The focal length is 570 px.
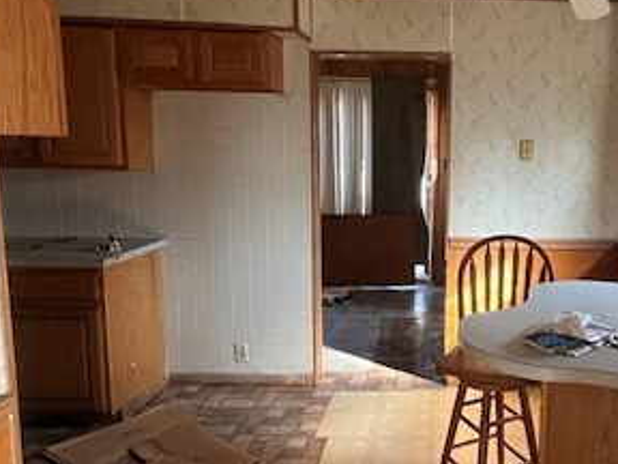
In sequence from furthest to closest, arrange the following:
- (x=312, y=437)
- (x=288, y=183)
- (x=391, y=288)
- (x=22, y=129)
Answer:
(x=391, y=288) → (x=288, y=183) → (x=312, y=437) → (x=22, y=129)

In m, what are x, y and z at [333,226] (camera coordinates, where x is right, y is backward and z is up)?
(0.33, -6.23, 0.06)

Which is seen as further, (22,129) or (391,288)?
(391,288)

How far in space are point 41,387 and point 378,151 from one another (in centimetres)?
390

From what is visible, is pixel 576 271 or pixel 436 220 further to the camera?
pixel 436 220

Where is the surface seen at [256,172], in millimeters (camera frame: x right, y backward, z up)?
(-257, -3562, 353)

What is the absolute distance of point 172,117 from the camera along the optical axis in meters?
3.62

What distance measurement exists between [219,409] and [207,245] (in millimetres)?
950

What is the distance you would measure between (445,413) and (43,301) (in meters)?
2.13

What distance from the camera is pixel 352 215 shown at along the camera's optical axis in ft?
20.5

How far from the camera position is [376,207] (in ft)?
20.5

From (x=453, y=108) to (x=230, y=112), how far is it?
132 cm

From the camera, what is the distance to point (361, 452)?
2.78 metres

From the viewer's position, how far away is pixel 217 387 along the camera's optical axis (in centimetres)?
375

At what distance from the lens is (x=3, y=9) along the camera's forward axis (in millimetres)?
1509

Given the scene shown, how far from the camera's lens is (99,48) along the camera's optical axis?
3318mm

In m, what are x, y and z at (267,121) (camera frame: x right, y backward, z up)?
(-0.19, -3.50, 0.65)

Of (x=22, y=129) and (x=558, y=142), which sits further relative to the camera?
(x=558, y=142)

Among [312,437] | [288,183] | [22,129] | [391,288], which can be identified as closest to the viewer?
[22,129]

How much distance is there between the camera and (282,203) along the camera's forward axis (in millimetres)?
3547

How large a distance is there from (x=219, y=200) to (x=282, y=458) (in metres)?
1.55

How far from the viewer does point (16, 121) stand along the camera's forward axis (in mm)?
1570

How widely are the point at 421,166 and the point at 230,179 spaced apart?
121 inches
